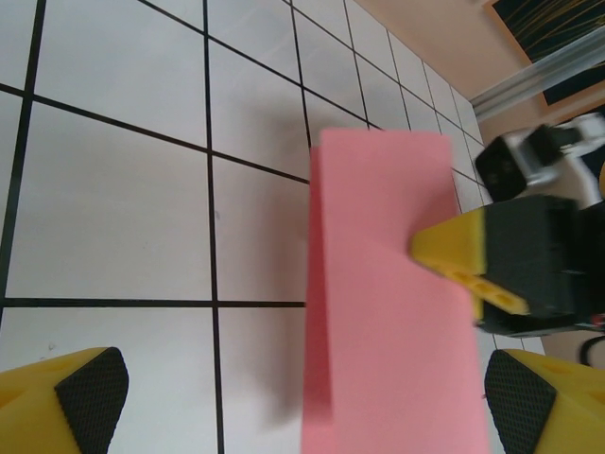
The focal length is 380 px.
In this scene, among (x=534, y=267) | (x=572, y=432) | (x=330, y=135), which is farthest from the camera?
(x=330, y=135)

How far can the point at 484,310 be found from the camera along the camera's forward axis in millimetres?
225

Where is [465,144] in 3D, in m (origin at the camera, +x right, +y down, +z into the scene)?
(0.282, -0.145, 0.636)

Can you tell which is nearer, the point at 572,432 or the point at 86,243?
the point at 572,432

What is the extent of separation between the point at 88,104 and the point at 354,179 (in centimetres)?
15.2

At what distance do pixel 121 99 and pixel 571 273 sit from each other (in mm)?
258

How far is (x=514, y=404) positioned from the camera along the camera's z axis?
0.082 meters

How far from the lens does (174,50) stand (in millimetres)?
253

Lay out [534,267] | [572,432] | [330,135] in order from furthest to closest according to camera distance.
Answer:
[330,135]
[534,267]
[572,432]

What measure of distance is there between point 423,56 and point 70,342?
25.28 inches

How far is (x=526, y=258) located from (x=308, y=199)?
0.529 ft

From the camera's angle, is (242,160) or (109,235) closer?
(109,235)

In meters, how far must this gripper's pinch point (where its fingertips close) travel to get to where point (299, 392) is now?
0.160

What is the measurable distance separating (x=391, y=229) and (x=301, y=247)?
0.087 metres

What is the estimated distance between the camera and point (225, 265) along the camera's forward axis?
22.9cm

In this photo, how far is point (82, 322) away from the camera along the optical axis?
16.7 centimetres

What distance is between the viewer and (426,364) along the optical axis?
188 mm

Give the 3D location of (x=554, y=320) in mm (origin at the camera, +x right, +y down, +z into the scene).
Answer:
(131, 47, 191)

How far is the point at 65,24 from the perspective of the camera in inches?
8.06

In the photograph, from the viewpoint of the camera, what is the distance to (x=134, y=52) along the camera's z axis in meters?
0.230

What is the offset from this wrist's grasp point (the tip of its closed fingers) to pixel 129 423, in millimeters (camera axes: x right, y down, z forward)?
(-79, 54, 74)

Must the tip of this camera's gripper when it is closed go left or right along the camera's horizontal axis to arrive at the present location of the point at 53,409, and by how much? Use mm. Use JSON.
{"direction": "left", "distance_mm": 48}

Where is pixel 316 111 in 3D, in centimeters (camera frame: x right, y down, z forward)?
(1.4, -11.0, 34.9)

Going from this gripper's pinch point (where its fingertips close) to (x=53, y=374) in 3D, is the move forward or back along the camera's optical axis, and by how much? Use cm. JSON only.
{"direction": "back", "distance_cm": 1.8}

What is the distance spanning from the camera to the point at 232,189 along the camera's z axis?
0.823ft

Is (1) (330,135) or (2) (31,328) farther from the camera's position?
(1) (330,135)

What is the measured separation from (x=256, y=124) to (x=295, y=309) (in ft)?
0.466
